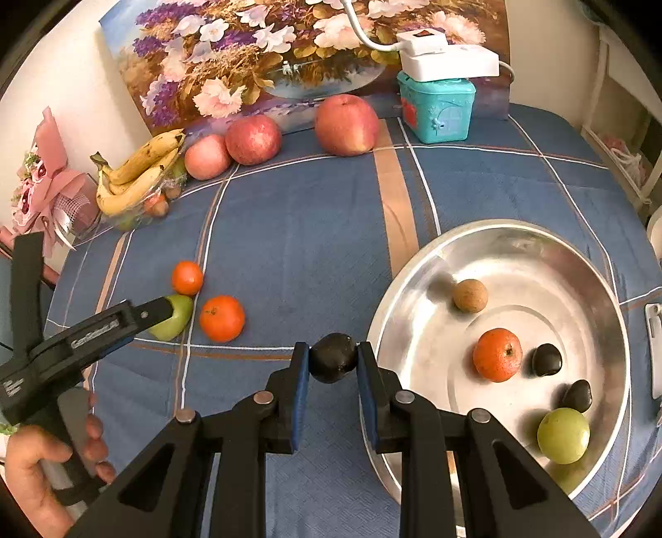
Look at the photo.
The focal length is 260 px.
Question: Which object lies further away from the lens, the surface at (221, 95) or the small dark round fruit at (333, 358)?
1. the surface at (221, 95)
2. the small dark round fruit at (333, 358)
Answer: 1.

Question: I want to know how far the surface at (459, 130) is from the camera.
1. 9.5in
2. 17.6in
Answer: 1.

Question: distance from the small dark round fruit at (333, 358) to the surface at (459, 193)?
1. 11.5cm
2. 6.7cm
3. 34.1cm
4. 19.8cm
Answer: 4.

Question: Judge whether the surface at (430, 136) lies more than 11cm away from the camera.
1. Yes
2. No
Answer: 1.

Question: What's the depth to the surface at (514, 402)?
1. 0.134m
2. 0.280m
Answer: 1.

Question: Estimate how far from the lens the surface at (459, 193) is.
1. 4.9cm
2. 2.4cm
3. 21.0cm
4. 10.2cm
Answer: 3.

